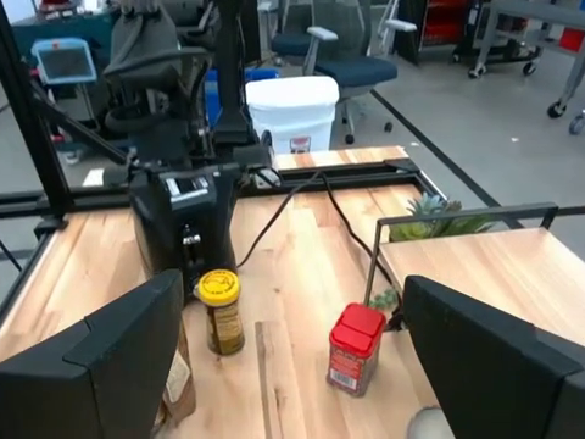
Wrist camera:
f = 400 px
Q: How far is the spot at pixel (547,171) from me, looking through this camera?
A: Roughly 2.49 metres from the viewpoint.
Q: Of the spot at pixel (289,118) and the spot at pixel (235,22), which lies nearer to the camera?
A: The spot at pixel (235,22) is closest.
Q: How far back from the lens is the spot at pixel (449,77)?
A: 4.06 metres from the camera.
